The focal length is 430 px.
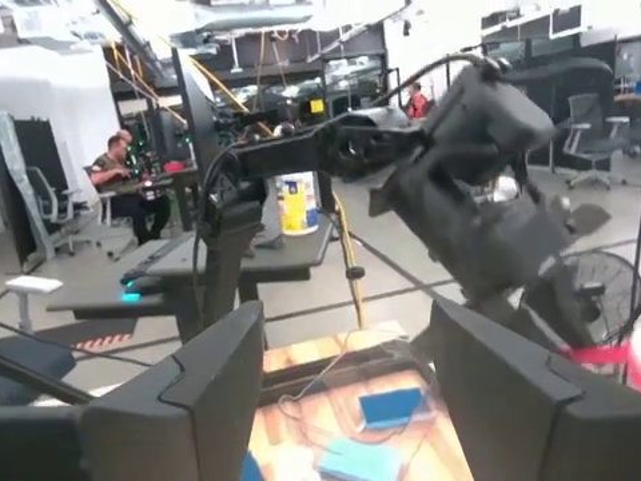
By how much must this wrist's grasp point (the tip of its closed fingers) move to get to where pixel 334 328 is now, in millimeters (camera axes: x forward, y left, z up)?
(2671, -81, -542)

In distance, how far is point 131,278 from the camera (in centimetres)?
120.3

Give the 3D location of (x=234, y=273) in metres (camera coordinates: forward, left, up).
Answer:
(0.625, 0.125, -0.047)

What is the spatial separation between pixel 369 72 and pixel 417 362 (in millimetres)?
5555

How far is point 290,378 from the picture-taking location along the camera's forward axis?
80.3cm

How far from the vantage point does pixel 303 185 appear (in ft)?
3.94

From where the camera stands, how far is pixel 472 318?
0.305ft

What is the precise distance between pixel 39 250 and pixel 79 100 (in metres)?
1.92

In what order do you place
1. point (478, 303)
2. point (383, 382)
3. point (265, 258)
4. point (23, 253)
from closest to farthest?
point (478, 303)
point (383, 382)
point (265, 258)
point (23, 253)

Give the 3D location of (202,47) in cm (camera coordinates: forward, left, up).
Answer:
(558.2, 153.8, 251.1)

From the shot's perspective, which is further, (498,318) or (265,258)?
(265,258)

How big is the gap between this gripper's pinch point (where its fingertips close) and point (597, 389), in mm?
56

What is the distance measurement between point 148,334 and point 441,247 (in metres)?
2.90

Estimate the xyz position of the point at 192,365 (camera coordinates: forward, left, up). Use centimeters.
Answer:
(6.9, 2.0, -2.0)

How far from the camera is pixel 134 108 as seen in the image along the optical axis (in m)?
5.40

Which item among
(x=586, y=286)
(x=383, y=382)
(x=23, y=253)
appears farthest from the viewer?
(x=23, y=253)

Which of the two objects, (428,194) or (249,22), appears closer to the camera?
(428,194)

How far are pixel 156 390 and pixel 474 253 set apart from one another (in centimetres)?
30.7

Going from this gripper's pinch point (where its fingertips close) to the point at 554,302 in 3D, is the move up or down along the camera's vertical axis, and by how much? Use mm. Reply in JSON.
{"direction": "down", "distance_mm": 27}

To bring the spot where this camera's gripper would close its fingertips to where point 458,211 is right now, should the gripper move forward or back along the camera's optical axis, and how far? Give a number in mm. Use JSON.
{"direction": "forward", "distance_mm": 233}

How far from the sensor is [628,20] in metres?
5.14

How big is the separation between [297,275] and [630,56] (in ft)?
19.97

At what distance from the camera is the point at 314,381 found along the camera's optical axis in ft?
2.61

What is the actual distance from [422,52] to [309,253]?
17.164 feet

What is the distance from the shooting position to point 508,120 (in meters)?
0.31

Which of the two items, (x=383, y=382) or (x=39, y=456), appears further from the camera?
(x=383, y=382)

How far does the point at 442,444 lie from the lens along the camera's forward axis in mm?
627
